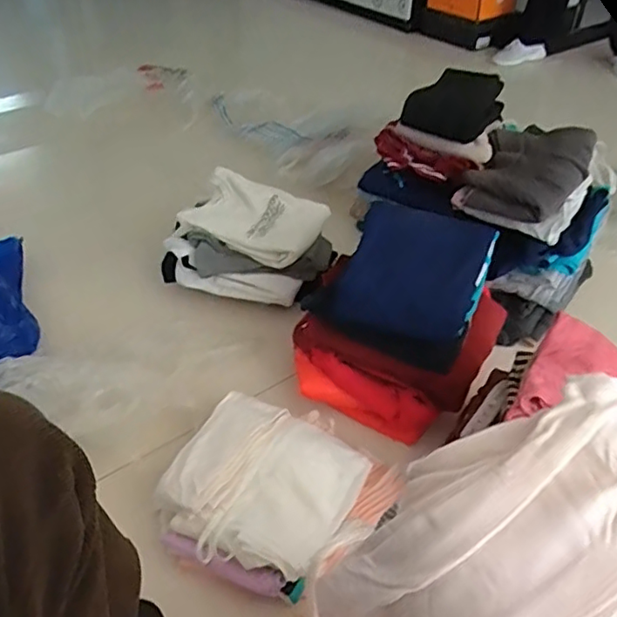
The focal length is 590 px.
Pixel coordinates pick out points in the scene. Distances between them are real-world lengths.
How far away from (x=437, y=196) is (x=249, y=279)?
0.412m

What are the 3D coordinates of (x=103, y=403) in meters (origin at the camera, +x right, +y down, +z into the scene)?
(-0.305, 0.140, 0.863)

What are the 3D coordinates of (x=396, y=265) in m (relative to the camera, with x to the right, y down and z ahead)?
(0.137, -0.067, 0.912)

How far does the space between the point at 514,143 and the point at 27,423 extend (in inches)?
40.85

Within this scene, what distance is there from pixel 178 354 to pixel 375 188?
52.8 cm

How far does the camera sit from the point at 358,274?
0.903 metres

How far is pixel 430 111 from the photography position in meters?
1.140

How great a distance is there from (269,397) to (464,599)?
78.7 cm

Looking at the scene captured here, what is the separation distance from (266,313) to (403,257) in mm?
310

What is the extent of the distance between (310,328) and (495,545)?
68.2 centimetres

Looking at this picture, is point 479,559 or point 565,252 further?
point 565,252

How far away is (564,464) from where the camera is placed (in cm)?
21.6

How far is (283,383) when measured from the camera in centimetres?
101.6

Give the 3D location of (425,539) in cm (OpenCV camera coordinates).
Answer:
(4.5, 8.8, 22.8)

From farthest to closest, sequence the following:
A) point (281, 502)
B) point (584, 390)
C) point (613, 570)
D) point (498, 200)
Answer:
point (498, 200)
point (281, 502)
point (584, 390)
point (613, 570)

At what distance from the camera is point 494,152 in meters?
1.145

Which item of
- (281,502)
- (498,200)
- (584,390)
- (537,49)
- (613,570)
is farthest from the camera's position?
(537,49)

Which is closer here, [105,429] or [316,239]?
[105,429]

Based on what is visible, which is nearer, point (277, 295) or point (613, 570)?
point (613, 570)

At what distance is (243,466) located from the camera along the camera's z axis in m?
0.806

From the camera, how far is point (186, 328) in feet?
3.444

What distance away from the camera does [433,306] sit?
2.778 feet

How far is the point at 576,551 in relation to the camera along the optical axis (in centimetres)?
20.8
